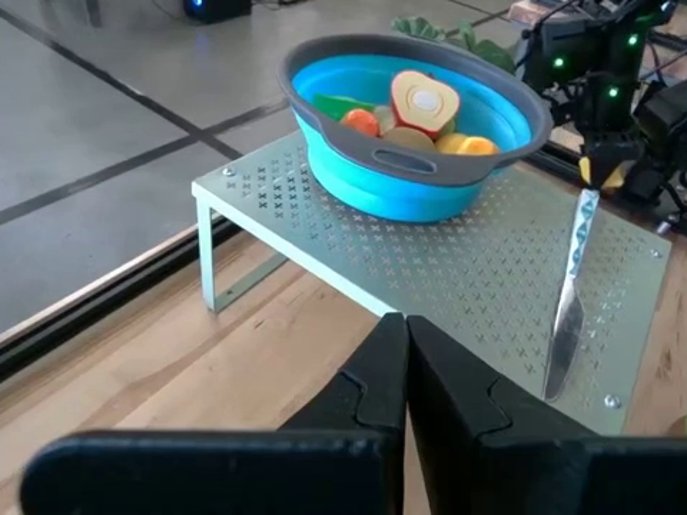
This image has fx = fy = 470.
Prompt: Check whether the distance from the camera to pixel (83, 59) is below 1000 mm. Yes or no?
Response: no

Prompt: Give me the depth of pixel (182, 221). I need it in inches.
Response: ~70.4 in

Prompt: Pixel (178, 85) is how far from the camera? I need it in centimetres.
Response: ~258.3 cm

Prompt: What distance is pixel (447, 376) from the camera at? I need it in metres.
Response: ~0.073 m

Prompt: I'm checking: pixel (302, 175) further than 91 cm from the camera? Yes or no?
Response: no

